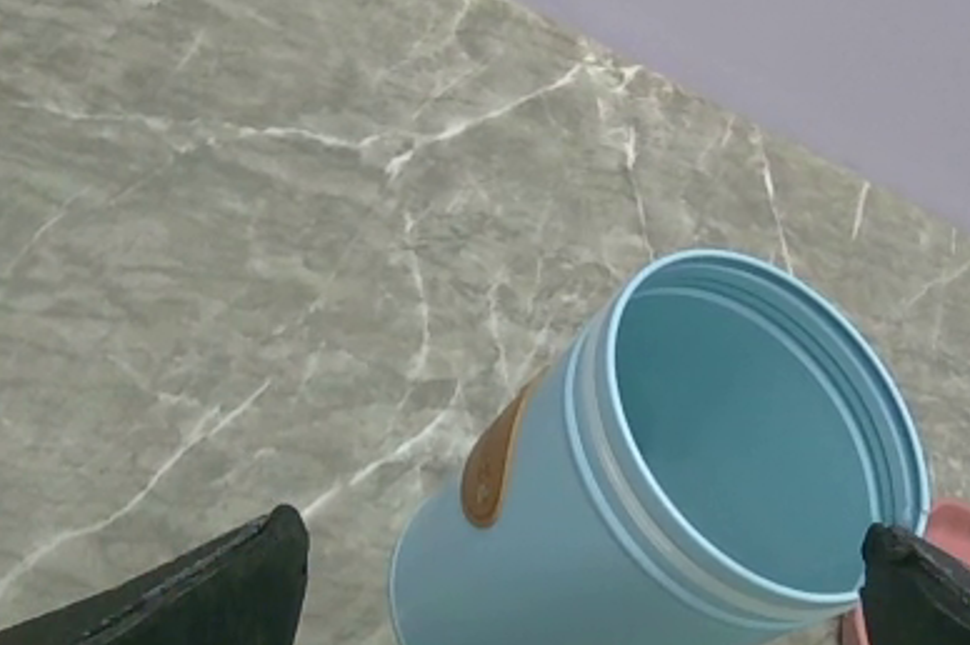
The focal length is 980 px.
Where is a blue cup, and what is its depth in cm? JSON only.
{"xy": [663, 511], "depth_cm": 22.8}
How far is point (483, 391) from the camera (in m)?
0.409
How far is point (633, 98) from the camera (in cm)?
55.8
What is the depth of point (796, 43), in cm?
57.2
